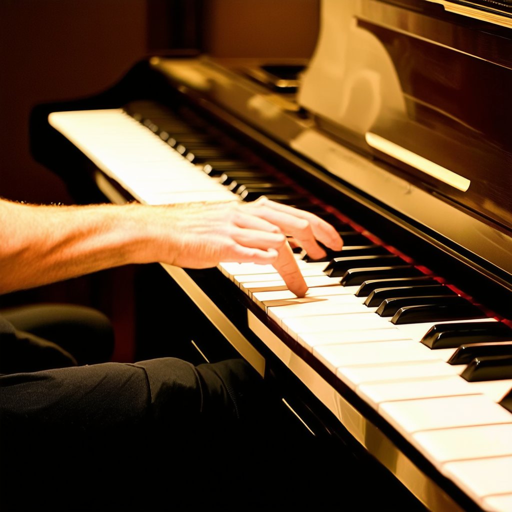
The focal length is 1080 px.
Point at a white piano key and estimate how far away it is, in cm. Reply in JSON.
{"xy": [372, 353], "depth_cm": 92.2}
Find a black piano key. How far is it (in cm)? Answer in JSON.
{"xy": [419, 301], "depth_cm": 101.5}
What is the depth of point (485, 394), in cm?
87.1
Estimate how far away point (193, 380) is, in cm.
108.9
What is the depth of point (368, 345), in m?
0.936
